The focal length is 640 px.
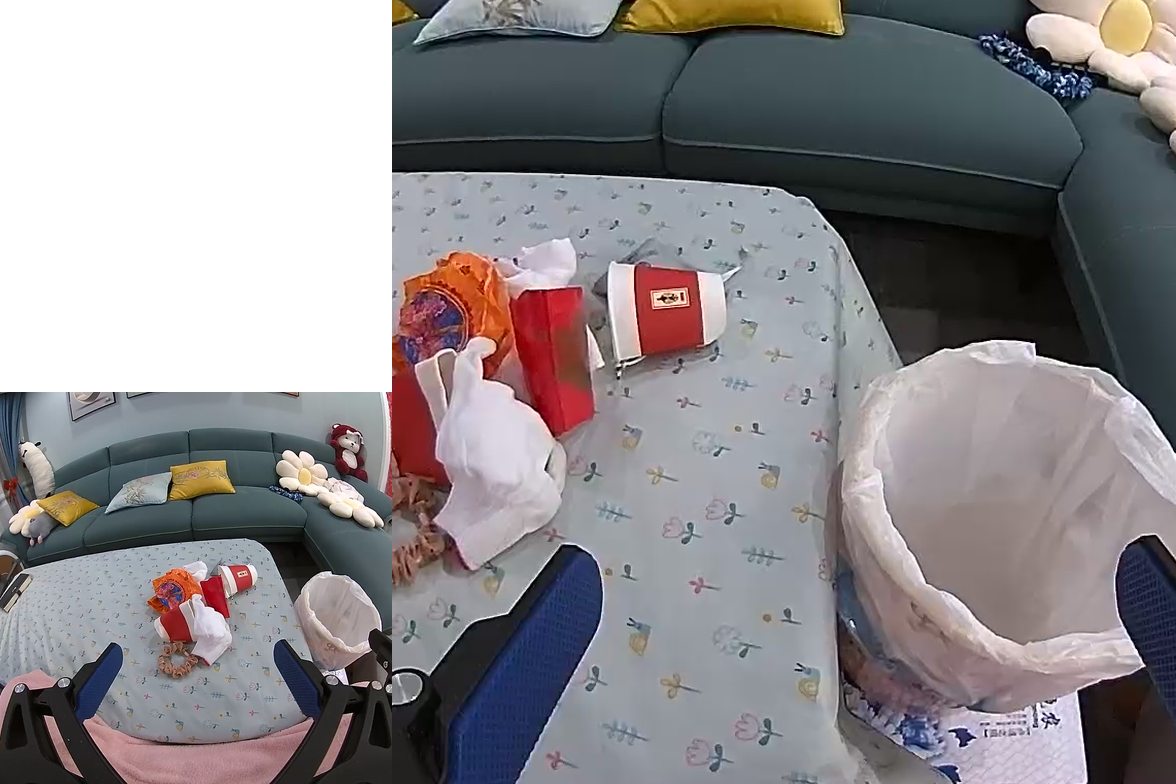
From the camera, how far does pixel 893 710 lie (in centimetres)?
51.6

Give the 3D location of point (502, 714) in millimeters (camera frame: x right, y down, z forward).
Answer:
(-43, 47, 80)

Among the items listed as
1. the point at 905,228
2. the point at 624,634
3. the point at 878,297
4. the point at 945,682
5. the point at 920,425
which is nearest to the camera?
the point at 624,634

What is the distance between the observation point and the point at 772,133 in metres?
0.952

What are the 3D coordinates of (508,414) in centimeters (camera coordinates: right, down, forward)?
(-16.7, 1.4, 36.2)

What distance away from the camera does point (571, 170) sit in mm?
1019

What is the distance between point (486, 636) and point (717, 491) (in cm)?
31.7

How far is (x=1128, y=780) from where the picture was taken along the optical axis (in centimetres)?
56.2

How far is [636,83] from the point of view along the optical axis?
955 millimetres

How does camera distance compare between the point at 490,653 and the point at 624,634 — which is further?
the point at 624,634

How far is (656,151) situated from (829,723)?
0.924 m

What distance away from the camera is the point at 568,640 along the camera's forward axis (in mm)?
104

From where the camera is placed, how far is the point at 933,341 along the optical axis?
3.751 feet

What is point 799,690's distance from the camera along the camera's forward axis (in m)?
0.322

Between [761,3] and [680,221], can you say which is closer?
[680,221]

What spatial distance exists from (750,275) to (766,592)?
28.4 cm

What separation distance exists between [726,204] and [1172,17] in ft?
4.264

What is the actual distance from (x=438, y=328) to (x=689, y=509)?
0.229 meters

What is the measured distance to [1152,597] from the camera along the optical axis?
0.093m

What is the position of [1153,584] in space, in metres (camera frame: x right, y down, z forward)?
(0.062, 0.034, 0.093)

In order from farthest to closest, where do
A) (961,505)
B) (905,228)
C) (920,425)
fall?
1. (905,228)
2. (961,505)
3. (920,425)

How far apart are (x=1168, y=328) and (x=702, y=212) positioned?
1.789 feet
